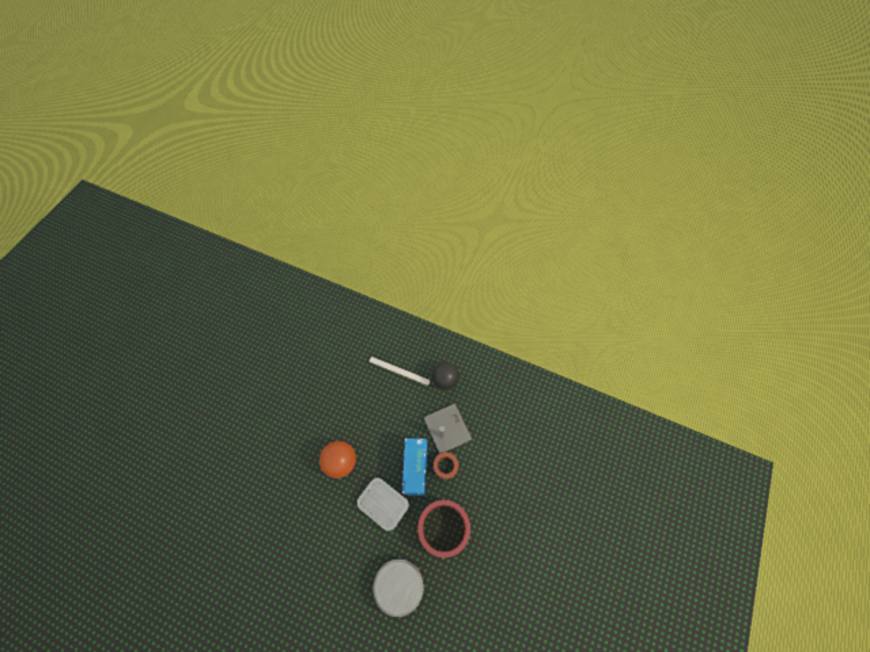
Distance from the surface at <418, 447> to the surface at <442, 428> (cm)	5.8 centimeters
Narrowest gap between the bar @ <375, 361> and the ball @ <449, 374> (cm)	1.1 centimeters
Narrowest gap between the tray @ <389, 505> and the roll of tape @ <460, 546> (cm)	2.9 centimeters
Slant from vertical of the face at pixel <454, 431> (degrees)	90 degrees
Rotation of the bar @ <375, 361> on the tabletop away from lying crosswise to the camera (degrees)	23 degrees
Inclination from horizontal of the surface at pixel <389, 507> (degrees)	0 degrees
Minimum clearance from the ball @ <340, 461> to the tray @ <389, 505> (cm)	4.2 centimeters
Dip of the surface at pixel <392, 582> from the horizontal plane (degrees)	0 degrees
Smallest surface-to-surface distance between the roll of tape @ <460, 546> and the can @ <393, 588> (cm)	3.3 centimeters
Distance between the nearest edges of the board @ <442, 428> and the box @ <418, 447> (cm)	1.6 centimeters
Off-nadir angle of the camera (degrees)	25 degrees
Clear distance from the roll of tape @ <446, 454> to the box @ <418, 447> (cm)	1.5 centimeters
